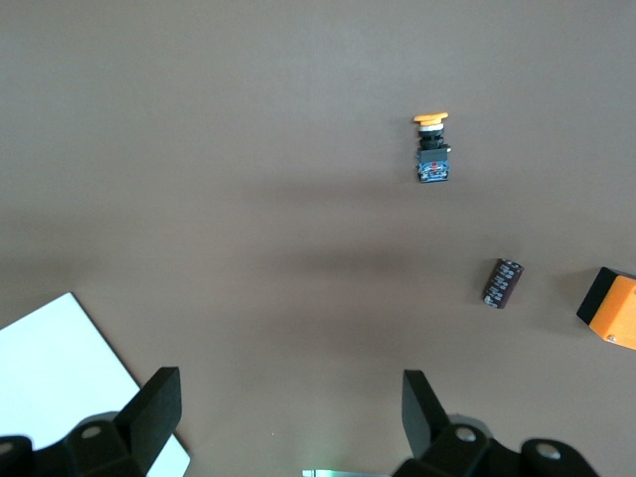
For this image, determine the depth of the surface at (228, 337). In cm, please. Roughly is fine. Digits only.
60
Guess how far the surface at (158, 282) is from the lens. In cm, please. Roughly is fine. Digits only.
58
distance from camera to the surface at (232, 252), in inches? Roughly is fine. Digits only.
22
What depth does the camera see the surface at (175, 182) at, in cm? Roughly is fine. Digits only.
53
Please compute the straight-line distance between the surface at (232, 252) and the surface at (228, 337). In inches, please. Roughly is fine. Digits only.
6
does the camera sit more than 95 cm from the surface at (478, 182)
No.
